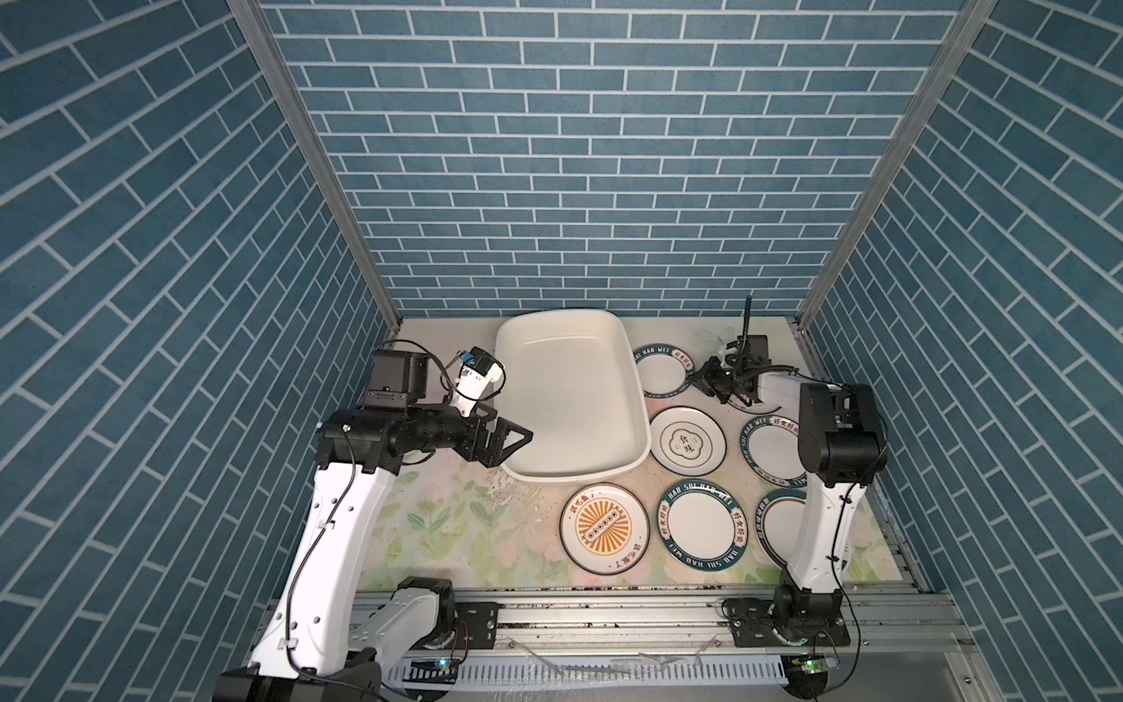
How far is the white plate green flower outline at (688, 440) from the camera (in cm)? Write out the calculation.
Actual size ≈ 17.8 cm
Edge pixels: (649, 440), (727, 440)
Size in pixels = 727 - 649 = 78 px
Focal length ≈ 430 px
Distance from the camera = focal length · actual size / size in pixels = 430 · 17.8 / 78 = 98.1 cm
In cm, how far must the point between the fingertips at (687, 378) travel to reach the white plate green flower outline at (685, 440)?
16.3
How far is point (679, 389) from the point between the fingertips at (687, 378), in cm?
4.1
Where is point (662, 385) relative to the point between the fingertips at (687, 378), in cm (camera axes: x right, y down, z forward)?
-5.9, 2.0, 1.1
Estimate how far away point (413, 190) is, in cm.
97.0
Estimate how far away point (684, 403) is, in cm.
105.7
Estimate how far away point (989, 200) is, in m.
0.70
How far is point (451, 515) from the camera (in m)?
0.88
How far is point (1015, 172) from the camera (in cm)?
66.2
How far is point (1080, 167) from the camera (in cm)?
57.6
